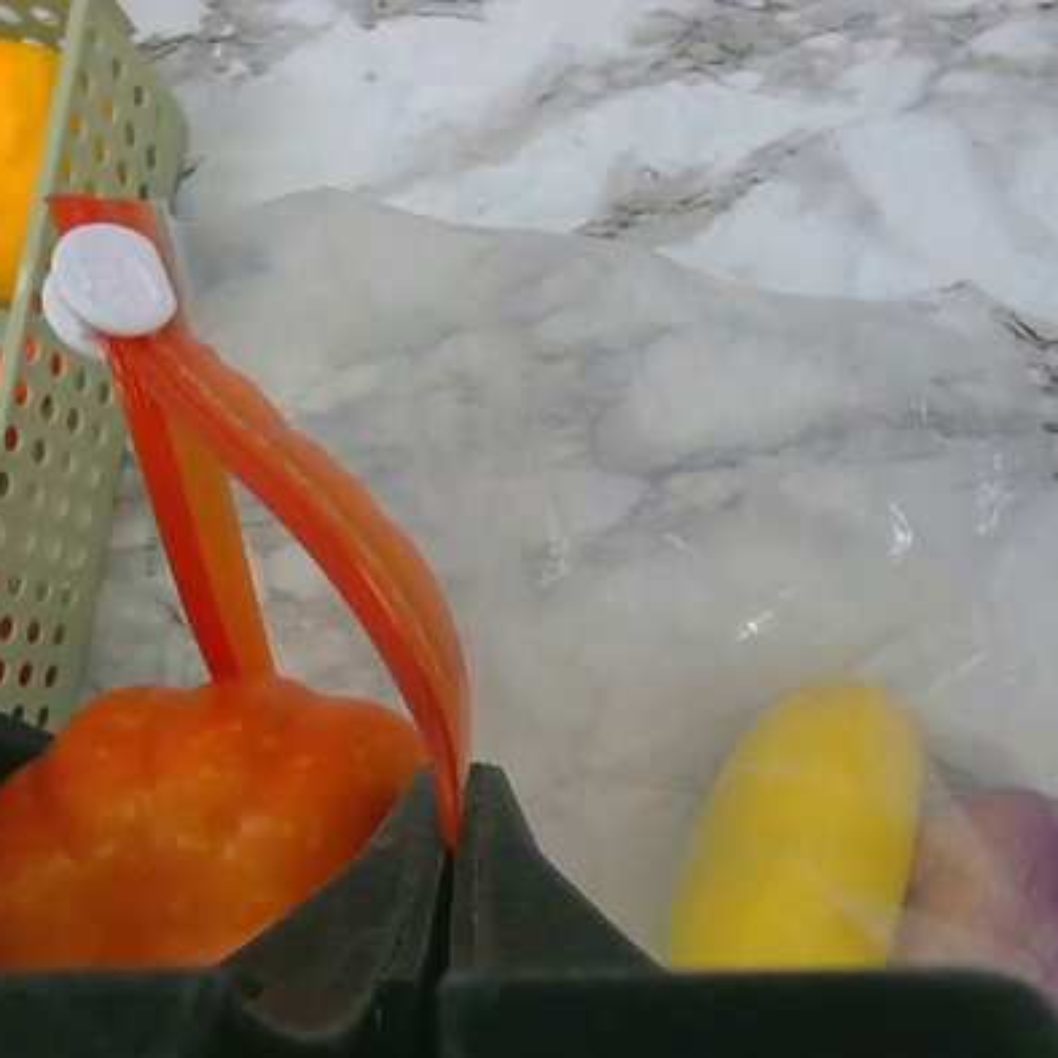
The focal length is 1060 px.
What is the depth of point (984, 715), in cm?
33.7
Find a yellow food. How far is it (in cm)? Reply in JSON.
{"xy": [806, 831], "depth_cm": 26.3}
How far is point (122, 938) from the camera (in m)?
0.138
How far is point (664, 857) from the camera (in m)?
0.352
